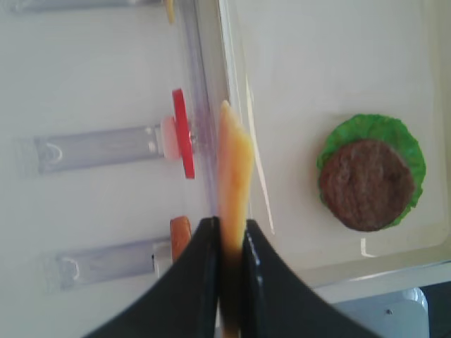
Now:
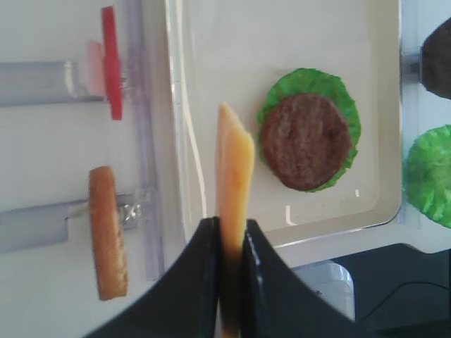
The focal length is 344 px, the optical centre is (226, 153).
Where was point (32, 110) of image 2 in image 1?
[121, 169]
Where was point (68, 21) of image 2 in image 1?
[147, 91]
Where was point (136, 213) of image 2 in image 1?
hidden
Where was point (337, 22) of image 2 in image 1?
[397, 61]
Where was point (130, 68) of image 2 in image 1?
[199, 126]
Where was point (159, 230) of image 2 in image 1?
hidden
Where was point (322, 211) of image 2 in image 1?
[387, 248]
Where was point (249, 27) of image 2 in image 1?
[306, 76]
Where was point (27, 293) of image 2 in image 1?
hidden
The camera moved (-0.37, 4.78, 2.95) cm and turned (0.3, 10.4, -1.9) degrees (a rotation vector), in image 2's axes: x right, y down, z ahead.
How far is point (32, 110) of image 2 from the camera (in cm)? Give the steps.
In image 1: (121, 169)
Lens distortion: small
Without the rotation = (121, 169) rotated by (-0.3, -10.4, 1.9) degrees = (47, 167)
Parallax in y = 167 − 110 = 57 px
Pixels from centre = 167 − 153 = 14 px
Depth = (focal length × move down − pixels from centre × move ahead) / parallax = (344 × 4.78 − 14 × 2.95) / 57 = (1644.32 − 41.3) / 57 = 1603.02 / 57 = 28.1 cm
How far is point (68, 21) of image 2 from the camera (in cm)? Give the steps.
In image 1: (147, 91)
Lens distortion: small
Without the rotation = (147, 91) rotated by (-0.3, -10.4, 1.9) degrees = (80, 85)
Parallax in y = 85 − 21 = 64 px
Pixels from centre = 85 − 153 = -68 px
Depth = (focal length × move down − pixels from centre × move ahead) / parallax = (344 × 4.78 − (-68) × 2.95) / 64 = (1644.32 − (-200.6)) / 64 = 1844.92 / 64 = 28.8 cm
